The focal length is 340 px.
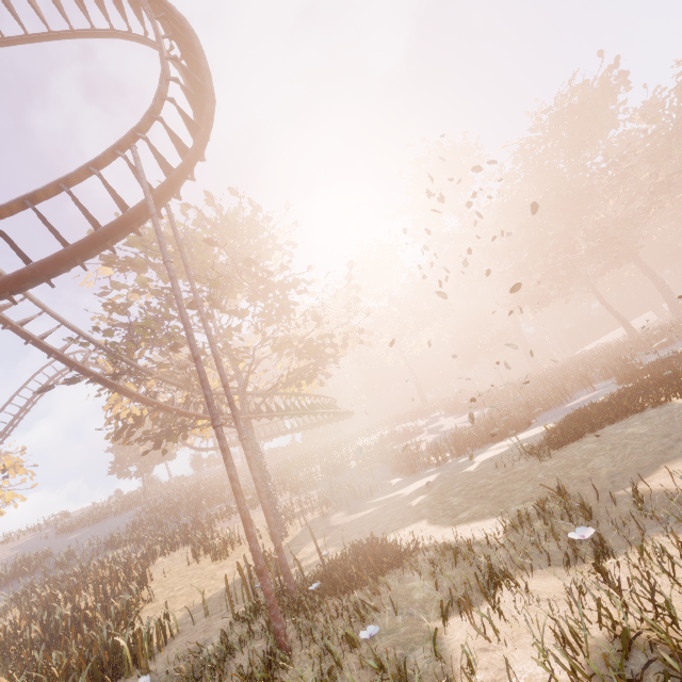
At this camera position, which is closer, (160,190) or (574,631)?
(574,631)

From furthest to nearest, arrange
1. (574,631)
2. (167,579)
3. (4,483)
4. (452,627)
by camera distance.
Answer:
(4,483)
(167,579)
(452,627)
(574,631)

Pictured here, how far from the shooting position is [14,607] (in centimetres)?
2222

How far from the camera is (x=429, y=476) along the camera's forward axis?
17.7 meters

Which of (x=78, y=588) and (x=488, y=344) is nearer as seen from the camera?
(x=78, y=588)

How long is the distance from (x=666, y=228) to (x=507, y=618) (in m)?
80.4

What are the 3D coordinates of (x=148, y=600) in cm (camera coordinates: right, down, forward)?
(-851, 1148, 1509)

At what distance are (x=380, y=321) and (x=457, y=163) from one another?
29241 mm

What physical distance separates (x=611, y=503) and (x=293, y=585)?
6.39 metres

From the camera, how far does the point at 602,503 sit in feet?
20.5

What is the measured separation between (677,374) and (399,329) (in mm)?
37951

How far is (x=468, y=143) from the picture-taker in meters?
53.3

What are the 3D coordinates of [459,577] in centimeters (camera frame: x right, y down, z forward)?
(192, 381, 550)

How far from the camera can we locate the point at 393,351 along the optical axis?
197 ft

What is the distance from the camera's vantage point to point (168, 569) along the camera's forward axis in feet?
61.9

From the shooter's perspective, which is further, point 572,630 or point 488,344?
point 488,344

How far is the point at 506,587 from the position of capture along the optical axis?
4.71m

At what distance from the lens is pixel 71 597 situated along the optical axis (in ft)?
59.0

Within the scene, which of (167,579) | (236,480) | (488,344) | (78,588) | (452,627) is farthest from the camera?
(488,344)

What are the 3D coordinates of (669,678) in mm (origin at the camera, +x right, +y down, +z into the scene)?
(2423, 2486, 2514)

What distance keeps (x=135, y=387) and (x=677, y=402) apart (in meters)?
21.2

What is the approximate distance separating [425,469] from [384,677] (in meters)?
17.9

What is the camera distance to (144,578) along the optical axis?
672 inches
